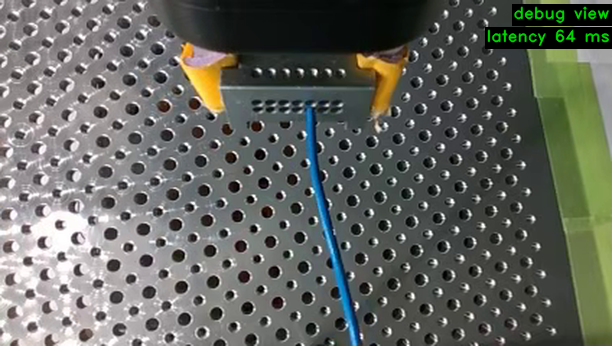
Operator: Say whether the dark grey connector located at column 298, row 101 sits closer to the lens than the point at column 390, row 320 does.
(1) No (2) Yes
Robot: 2
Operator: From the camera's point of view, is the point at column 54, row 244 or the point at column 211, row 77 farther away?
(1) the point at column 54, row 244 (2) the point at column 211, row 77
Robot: 1
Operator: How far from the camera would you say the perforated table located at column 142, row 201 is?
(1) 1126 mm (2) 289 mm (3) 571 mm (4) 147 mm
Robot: 2
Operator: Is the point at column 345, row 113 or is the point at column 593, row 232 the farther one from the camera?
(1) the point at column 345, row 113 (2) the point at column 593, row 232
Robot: 2
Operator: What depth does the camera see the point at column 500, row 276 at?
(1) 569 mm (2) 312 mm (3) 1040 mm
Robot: 2
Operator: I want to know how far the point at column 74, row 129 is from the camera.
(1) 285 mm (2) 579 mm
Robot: 1
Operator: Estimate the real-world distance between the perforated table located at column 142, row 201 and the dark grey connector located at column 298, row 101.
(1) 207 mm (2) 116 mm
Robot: 1
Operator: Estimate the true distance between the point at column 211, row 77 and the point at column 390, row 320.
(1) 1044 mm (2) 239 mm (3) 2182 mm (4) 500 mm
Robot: 2
